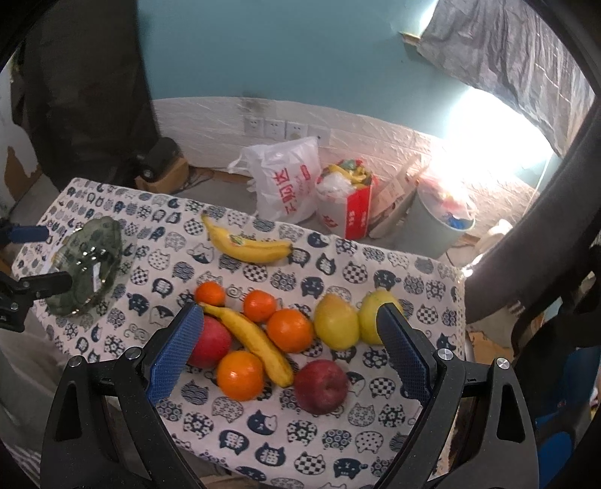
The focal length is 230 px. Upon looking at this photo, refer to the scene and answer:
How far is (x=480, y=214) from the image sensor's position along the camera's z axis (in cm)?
77.0

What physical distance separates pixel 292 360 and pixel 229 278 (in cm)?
16.8

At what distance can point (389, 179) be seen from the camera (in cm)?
82.8

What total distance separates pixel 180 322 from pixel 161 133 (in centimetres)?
121.2

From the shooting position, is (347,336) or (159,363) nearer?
(159,363)

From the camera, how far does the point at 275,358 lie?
274 millimetres

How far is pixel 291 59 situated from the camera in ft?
1.900

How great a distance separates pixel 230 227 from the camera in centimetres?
41.9

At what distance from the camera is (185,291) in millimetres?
348

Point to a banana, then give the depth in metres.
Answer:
(255, 344), 0.287 metres

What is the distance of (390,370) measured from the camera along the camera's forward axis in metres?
0.287

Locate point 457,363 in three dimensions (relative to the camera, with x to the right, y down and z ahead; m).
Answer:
(0.062, 0.045, 0.061)

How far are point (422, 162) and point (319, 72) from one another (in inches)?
17.85

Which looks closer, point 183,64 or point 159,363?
point 159,363

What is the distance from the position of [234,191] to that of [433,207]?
82.5cm

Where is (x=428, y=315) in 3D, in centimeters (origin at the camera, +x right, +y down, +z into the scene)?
(23.5, 12.3, 33.1)

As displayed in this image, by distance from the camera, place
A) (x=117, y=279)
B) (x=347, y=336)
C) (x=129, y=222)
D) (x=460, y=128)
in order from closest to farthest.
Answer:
1. (x=347, y=336)
2. (x=117, y=279)
3. (x=129, y=222)
4. (x=460, y=128)

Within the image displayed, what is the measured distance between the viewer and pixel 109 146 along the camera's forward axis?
687mm
